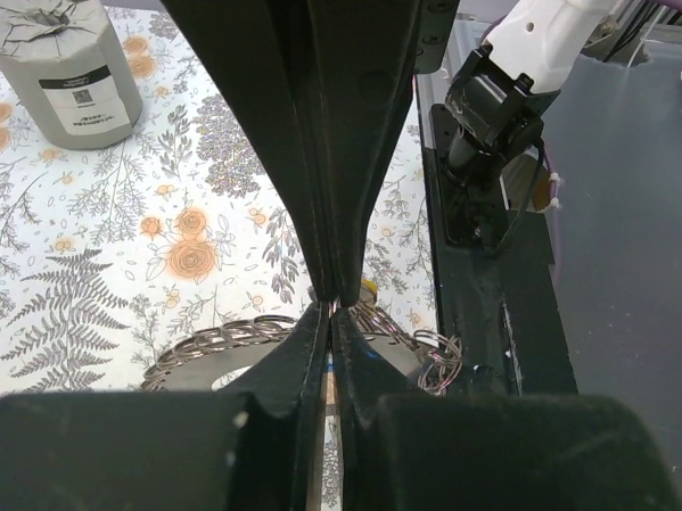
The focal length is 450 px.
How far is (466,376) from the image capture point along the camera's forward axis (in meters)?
0.399

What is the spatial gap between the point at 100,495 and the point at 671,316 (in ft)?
1.820

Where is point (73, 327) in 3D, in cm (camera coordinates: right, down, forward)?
(-23.2, 6.2, 38.0)

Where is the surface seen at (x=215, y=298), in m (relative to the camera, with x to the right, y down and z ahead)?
(-0.115, 0.040, 0.407)

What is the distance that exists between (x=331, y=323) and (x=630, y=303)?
0.448 m

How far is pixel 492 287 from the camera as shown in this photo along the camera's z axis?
0.445 meters

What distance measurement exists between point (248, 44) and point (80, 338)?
1.218 feet

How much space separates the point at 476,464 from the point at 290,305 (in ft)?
1.272

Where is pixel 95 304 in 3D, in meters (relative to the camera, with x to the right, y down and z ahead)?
(-0.219, 0.044, 0.392)

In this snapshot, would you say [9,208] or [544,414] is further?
[9,208]

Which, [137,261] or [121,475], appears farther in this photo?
[137,261]

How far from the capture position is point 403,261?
1.472 feet

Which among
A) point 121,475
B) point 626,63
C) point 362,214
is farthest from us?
point 626,63

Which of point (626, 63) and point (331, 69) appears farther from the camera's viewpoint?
point (626, 63)

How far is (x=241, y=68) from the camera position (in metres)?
0.094

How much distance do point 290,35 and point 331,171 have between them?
0.034m

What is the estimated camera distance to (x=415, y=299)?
1.408 feet

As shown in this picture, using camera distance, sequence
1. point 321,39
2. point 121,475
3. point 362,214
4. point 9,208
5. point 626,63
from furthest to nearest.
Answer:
point 626,63, point 9,208, point 362,214, point 321,39, point 121,475

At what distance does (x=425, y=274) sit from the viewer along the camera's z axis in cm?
44.3

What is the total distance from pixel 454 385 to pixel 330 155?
0.332m

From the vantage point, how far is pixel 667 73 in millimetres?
649

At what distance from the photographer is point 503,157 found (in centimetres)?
43.8

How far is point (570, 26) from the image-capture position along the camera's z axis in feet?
1.109
